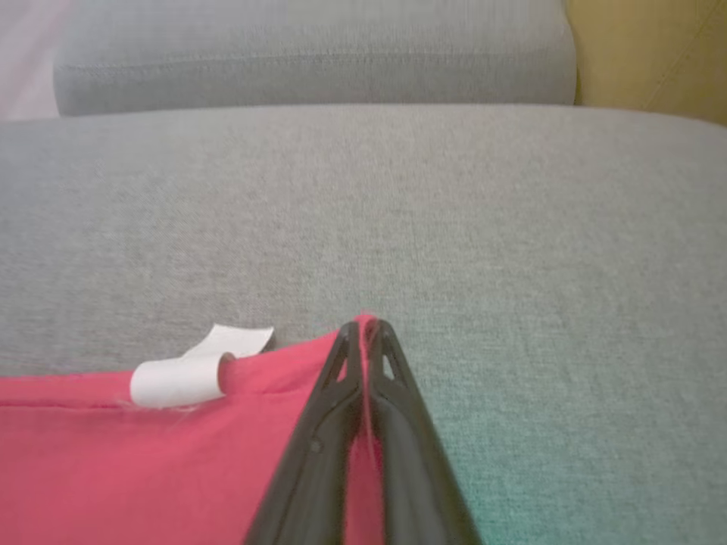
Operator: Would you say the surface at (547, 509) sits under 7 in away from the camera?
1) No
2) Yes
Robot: 2
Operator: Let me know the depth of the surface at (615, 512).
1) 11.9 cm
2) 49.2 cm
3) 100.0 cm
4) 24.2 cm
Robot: 1
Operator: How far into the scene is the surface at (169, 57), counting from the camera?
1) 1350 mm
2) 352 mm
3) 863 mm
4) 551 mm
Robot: 2
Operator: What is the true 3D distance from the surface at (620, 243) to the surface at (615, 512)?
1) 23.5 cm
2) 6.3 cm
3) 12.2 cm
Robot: 3
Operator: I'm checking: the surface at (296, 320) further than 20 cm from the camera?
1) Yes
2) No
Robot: 2
